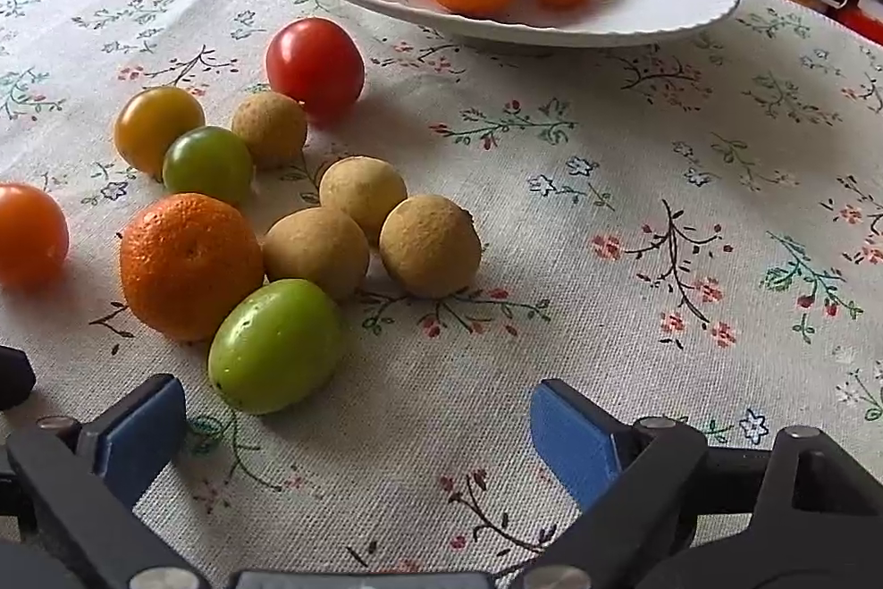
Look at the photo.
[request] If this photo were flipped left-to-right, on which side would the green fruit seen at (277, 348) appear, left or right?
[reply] right
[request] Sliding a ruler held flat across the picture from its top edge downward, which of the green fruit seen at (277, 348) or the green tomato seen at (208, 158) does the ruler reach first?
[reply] the green tomato
